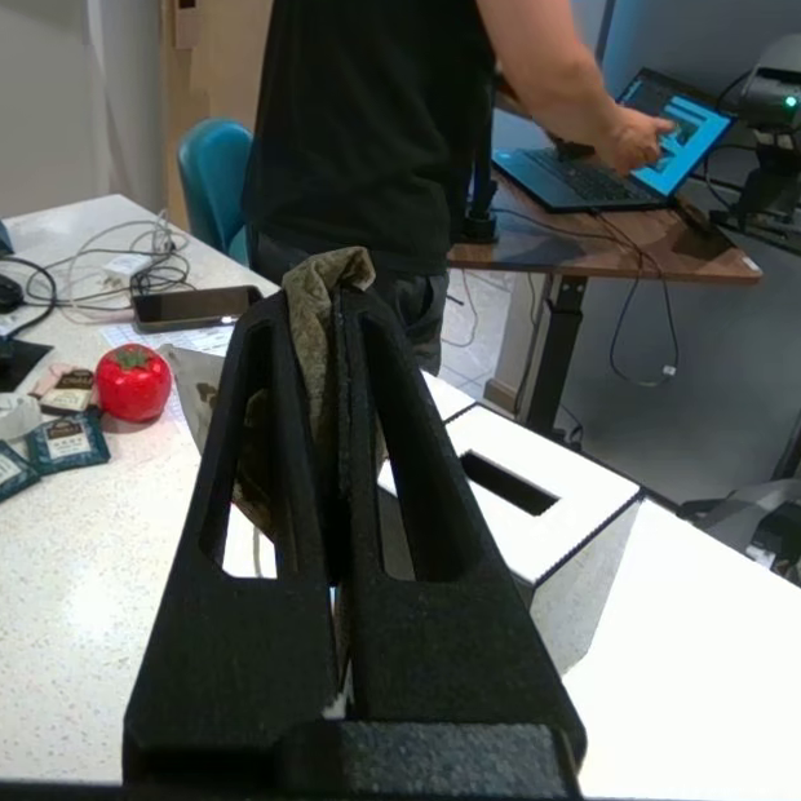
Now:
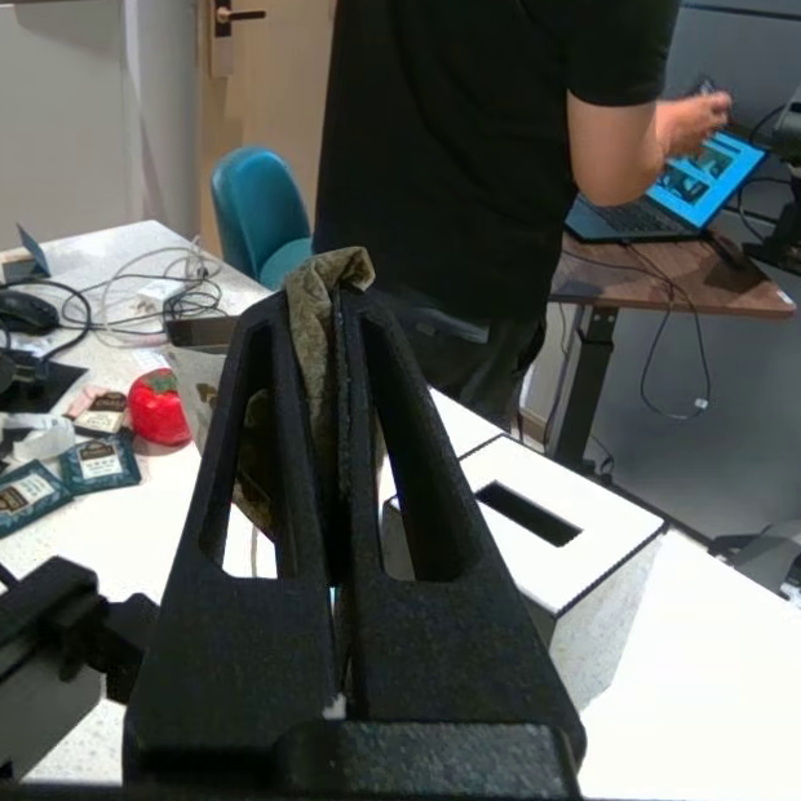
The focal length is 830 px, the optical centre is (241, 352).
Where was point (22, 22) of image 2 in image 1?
out of view
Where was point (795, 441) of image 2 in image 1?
[759, 406]
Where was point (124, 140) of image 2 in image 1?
[88, 114]
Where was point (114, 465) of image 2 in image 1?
[82, 444]
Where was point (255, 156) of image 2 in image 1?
[222, 129]
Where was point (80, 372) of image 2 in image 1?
[46, 350]
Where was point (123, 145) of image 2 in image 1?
[87, 119]
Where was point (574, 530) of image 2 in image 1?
[550, 498]
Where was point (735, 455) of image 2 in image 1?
[702, 421]
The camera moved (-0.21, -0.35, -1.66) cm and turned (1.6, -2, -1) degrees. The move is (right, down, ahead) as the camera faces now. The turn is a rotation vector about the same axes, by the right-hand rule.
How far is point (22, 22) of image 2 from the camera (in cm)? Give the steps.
In image 1: out of view, so can't triangulate
Estimated depth ≈ 222.6 cm
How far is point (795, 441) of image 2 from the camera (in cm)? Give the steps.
In image 1: (759, 406)
Lens distortion: too large to triangulate
Estimated depth ≈ 171.3 cm
